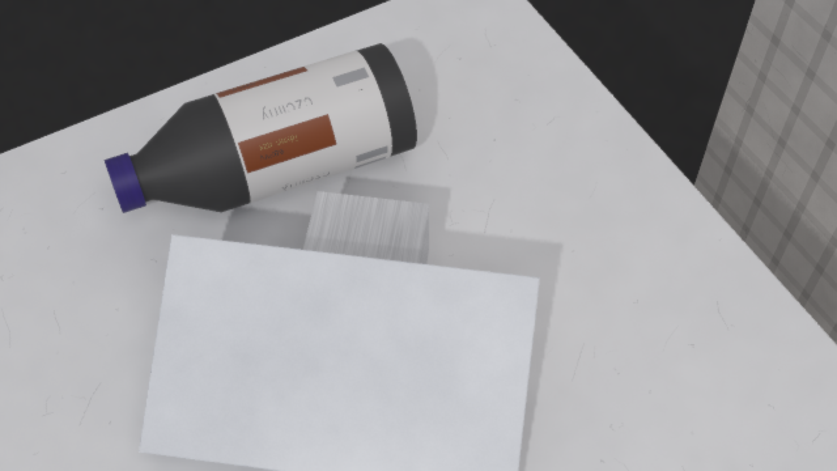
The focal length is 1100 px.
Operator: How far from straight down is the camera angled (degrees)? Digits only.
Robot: 35
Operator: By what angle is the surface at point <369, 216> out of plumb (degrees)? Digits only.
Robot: 90
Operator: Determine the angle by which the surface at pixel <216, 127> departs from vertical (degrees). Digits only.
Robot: 75
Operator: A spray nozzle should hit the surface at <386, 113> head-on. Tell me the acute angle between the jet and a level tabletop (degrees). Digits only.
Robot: 37
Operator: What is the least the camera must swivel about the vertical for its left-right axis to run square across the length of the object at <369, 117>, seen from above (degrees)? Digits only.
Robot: 67
